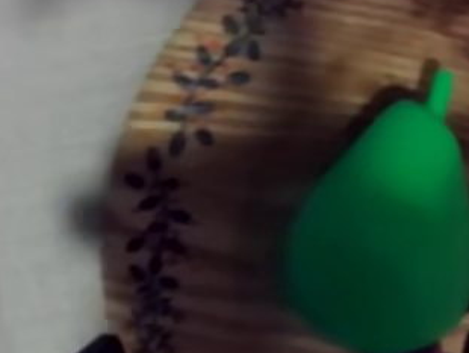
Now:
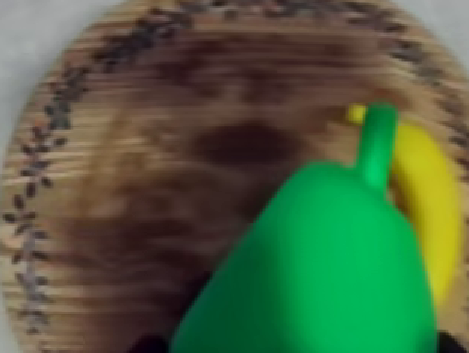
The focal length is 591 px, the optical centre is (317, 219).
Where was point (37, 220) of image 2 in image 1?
[178, 192]
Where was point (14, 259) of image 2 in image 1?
[131, 245]
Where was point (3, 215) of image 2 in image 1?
[126, 175]
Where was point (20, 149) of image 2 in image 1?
[170, 76]
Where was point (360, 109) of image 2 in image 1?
out of view
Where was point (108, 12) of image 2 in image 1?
out of view
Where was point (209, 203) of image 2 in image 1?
hidden
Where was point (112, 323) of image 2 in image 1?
out of view
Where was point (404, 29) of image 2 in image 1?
out of view
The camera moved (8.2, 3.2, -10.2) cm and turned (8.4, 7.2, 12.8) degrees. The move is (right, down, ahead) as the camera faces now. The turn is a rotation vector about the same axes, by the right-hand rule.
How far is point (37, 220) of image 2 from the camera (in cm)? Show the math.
In image 1: (178, 192)
Lens distortion: too large to triangulate
Estimated depth ≈ 29.4 cm
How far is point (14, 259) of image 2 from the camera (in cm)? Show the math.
In image 1: (131, 245)
Lens distortion: too large to triangulate
Estimated depth ≈ 28.9 cm
